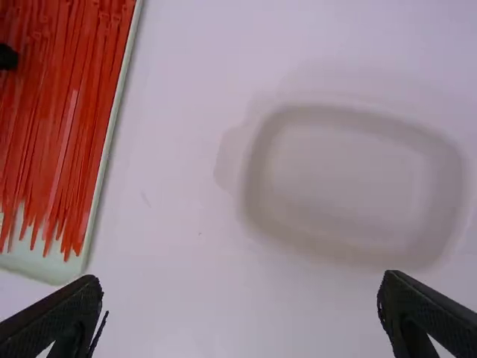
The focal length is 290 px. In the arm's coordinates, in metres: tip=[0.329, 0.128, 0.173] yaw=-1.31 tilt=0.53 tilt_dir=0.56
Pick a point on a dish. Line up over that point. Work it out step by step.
Dish: pixel (350, 187)
Spot straight below the gripper: (275, 226)
Error right in the image ~ 0.074 m
Error up in the image ~ 0.038 m
Image right, in the arm's axes = (cos(yaw), sin(yaw)) = (cos(-1.31), sin(-1.31)) = (0.258, -0.966)
Image up, in the arm's axes = (-sin(yaw), cos(yaw)) = (0.966, 0.258)
Move = error right * image right + error up * image up = 0.074 * (0.258, -0.966) + 0.038 * (0.966, 0.258) = (0.056, -0.062) m
Target = tip + move = (0.329, 0.128) + (0.056, -0.062) = (0.385, 0.066) m
Distance to move = sqrt(0.056**2 + (-0.062)**2) = 0.084 m
Already lined up (within 0.02 m)? 0.084 >= 0.02, so no
